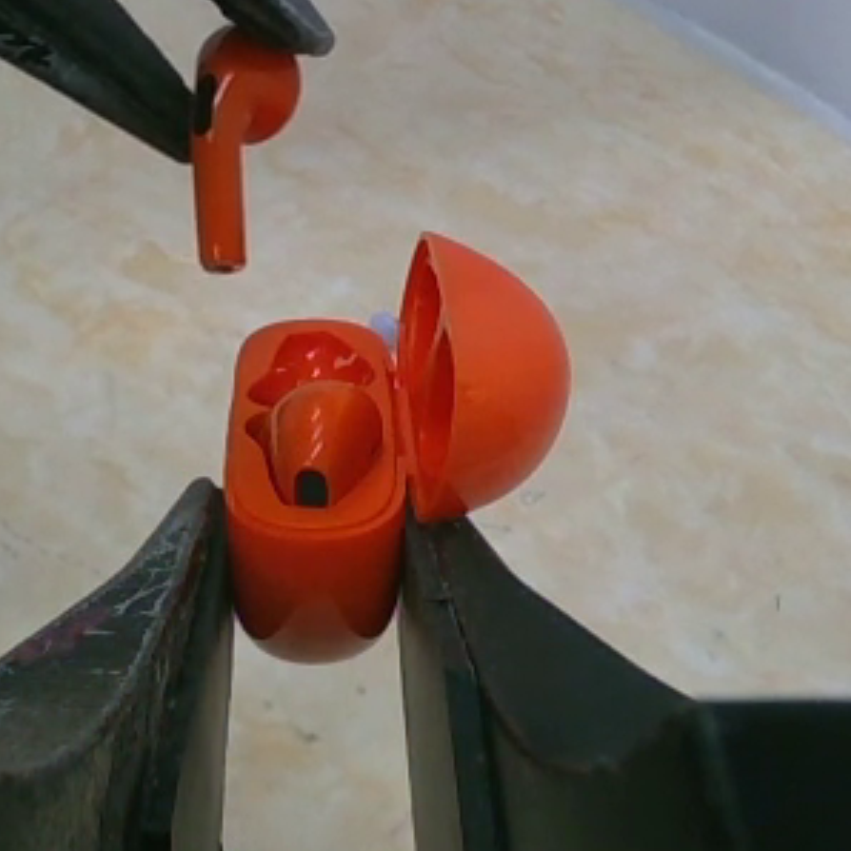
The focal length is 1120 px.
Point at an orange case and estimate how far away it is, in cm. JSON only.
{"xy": [344, 432], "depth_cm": 12.4}
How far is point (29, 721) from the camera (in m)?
0.074
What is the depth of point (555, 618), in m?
0.098
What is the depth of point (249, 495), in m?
0.123
